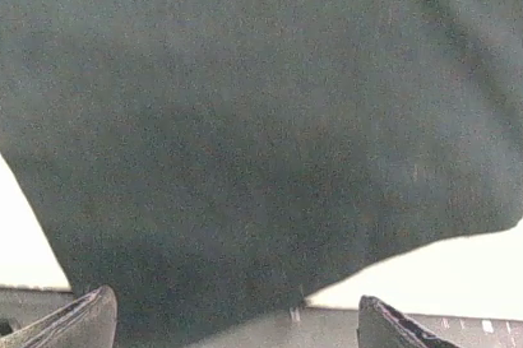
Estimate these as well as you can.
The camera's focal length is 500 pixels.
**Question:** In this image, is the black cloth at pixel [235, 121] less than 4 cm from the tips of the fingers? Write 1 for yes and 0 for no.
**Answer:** 0

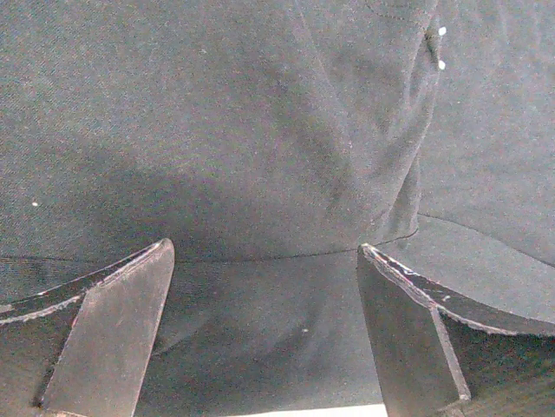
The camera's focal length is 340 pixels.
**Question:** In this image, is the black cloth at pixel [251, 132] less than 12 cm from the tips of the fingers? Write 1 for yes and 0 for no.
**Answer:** 1

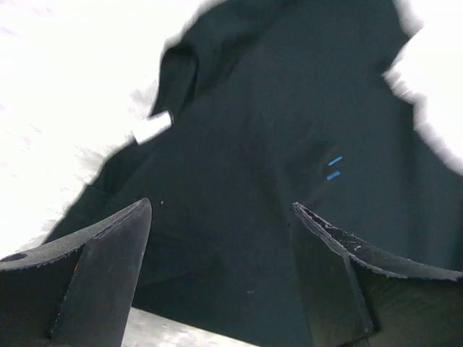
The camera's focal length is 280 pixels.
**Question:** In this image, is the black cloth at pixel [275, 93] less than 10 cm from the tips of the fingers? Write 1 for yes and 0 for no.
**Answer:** 0

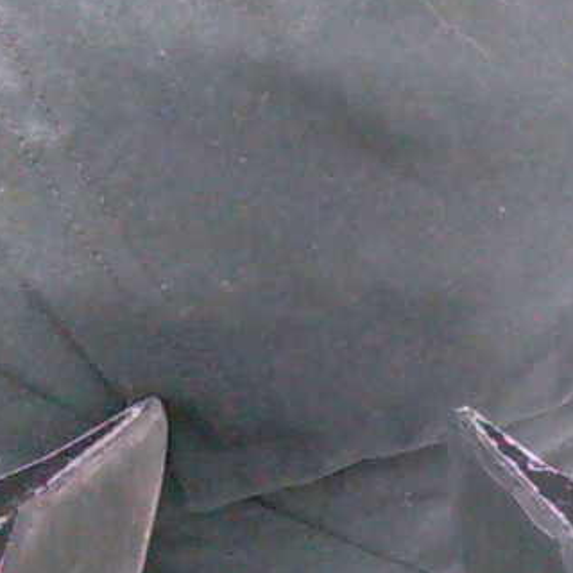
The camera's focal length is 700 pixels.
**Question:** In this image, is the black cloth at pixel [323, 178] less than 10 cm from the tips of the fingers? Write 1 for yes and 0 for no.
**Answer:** 1

